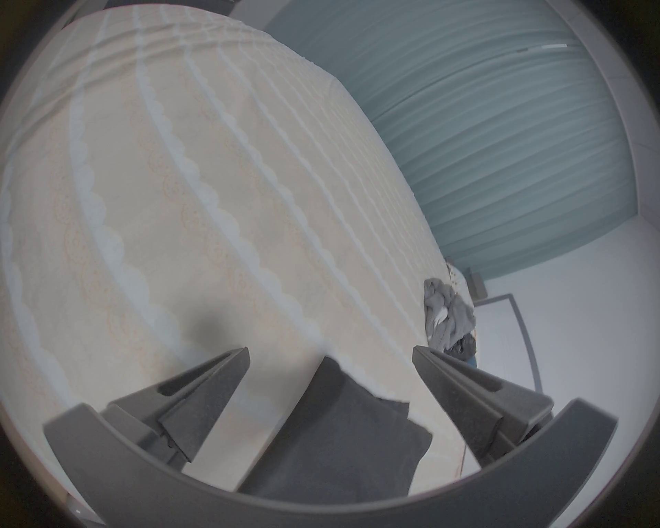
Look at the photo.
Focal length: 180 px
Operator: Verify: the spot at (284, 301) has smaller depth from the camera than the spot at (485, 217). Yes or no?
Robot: Yes
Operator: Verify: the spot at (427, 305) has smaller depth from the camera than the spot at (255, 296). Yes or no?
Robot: No
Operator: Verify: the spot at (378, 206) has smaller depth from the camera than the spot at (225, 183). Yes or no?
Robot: No
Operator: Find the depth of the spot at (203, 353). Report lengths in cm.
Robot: Approximately 8.8 cm
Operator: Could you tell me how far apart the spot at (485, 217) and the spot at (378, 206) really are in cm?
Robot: Approximately 137.5 cm
